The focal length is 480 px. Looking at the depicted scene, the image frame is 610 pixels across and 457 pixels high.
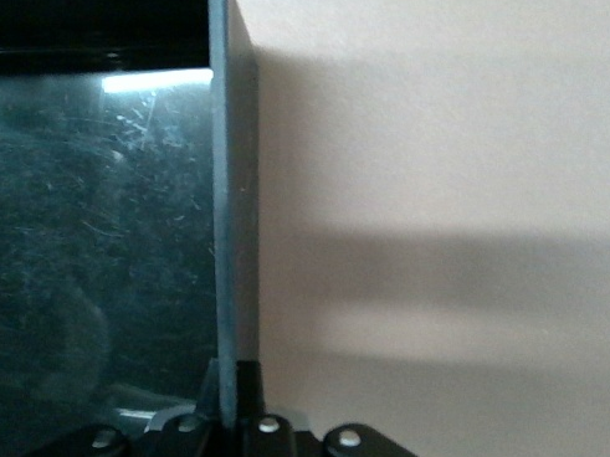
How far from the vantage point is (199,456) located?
10.6 centimetres

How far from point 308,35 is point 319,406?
0.547 ft

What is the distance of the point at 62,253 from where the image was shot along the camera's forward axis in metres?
0.224

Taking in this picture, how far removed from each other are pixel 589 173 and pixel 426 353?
0.326ft

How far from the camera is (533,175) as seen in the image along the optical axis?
201 millimetres

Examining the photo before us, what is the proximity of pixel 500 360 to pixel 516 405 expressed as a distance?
2.1 cm

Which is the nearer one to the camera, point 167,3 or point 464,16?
point 167,3

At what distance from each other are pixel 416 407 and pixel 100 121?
0.193 meters

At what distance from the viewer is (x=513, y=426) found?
0.217 m

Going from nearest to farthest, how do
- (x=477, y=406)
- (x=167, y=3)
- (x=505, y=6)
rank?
(x=167, y=3)
(x=505, y=6)
(x=477, y=406)

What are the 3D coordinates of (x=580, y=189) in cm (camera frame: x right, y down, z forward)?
(11.0, -1.6, 19.9)

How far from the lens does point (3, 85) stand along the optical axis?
212mm

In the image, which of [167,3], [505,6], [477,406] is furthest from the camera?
[477,406]

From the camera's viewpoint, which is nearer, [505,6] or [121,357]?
[505,6]

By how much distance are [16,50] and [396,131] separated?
0.576ft

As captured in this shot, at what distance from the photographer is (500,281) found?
0.208 metres

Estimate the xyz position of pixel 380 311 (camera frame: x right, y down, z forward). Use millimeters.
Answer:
(33, 36, 216)

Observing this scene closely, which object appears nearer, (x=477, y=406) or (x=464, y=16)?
(x=464, y=16)

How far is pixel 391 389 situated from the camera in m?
0.221

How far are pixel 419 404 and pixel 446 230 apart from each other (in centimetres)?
7.9

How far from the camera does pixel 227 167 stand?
109 millimetres

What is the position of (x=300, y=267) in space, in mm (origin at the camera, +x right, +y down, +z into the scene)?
(-3, 17, 218)

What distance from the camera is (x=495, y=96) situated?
19.8 cm
